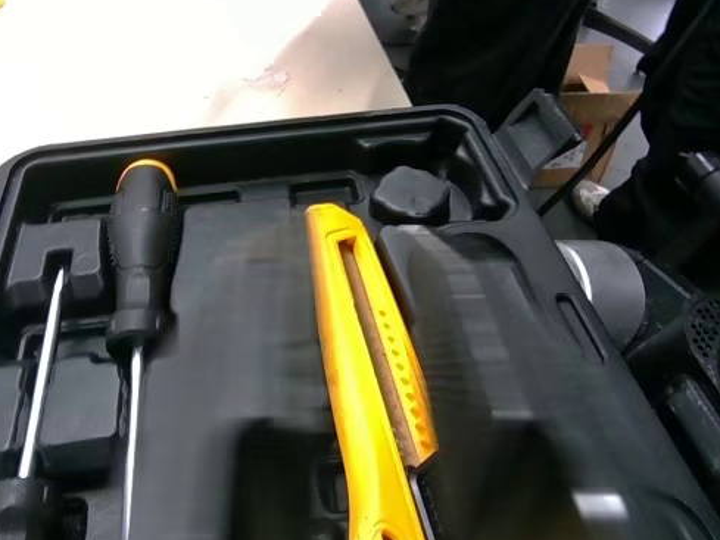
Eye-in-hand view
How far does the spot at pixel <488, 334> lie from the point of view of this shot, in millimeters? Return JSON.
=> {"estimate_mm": 78}
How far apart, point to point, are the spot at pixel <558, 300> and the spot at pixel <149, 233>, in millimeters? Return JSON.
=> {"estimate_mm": 134}
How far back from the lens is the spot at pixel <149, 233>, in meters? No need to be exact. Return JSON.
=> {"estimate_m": 0.19}
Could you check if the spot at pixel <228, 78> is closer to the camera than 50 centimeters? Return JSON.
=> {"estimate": true}
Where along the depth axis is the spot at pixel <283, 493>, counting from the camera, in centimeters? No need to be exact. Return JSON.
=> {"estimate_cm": 8}
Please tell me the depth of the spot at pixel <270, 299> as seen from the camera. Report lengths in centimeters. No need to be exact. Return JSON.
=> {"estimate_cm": 7}
